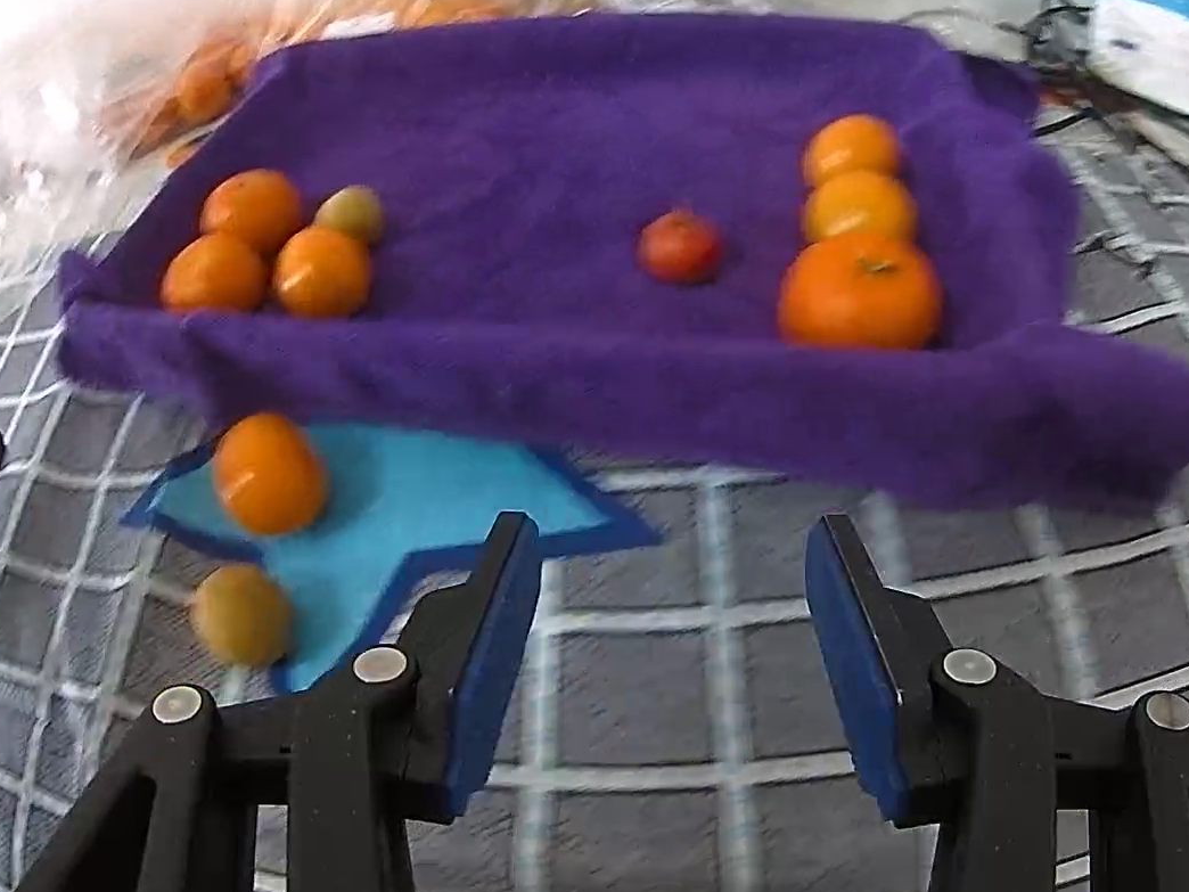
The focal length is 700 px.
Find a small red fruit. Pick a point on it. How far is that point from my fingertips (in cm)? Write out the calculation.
Where the fingertips would meet: pixel (677, 547), depth ≈ 12.9 cm
Small red fruit: pixel (679, 248), depth ≈ 21.5 cm
Forward = object depth - fingertip depth = 21.5 - 12.9 = 8.6 cm
Right of the fingertips ≈ 0.1 cm
Down from the fingertips ≈ -6.9 cm
Straight-line distance = √(forward² + right² + down²) = √(8.6² + 0.1² + (-6.9)²) = 11.0 cm
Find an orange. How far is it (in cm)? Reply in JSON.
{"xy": [268, 469], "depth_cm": 16.2}
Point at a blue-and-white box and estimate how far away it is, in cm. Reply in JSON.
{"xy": [1159, 37], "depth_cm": 29.1}
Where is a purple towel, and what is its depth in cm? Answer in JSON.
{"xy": [521, 150], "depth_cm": 28.3}
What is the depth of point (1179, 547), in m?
0.150
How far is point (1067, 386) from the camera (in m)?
0.148
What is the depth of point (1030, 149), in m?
0.210
